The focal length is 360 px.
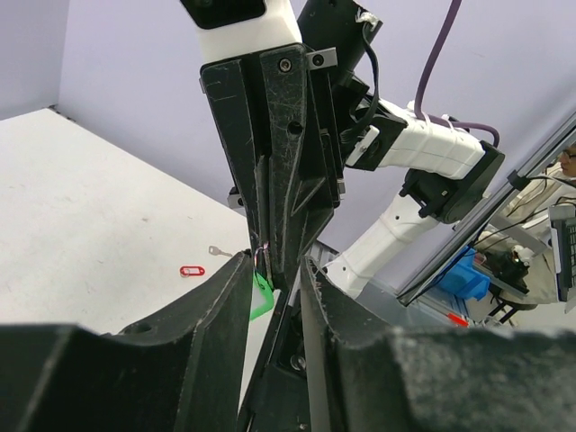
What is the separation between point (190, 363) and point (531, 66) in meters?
0.810

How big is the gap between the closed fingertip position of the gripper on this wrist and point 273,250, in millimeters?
20

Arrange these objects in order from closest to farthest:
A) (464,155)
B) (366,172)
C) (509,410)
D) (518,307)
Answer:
(509,410), (464,155), (366,172), (518,307)

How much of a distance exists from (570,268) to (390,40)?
525 mm

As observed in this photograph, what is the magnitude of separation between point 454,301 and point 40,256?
42.50 inches

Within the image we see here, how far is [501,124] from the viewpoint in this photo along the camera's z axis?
699mm

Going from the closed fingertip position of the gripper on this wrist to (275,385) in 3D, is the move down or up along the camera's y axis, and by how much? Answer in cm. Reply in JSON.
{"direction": "down", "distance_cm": 25.4}

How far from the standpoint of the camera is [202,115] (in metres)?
0.839

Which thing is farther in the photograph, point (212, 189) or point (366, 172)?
point (212, 189)

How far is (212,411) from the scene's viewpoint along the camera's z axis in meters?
0.075

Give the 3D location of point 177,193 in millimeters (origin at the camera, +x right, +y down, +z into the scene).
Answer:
(-258, -65, 843)

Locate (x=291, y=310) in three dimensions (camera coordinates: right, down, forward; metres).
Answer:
(0.010, 0.182, 0.711)

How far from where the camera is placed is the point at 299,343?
0.650 m

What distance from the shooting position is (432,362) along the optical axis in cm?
3.2

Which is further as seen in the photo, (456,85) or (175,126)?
(175,126)

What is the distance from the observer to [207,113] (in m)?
0.836

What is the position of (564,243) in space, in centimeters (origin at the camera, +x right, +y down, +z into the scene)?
(48.7, 4.1, 61.2)

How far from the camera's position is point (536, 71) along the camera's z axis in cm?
64.5

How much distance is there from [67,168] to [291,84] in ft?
2.373

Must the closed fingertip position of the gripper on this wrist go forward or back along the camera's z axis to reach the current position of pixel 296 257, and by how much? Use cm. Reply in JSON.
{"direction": "forward", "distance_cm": 3.5}

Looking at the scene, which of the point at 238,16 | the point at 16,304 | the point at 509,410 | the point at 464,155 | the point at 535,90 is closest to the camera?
the point at 509,410

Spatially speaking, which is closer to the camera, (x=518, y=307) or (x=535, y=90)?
(x=535, y=90)

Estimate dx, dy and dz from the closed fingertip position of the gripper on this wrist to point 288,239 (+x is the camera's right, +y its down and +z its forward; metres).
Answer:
(0.006, -0.007, 0.025)

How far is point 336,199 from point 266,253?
7.3 centimetres

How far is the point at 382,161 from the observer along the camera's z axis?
0.372 metres

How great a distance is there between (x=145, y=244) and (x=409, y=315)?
2.150 ft

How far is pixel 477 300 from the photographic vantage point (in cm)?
112.6
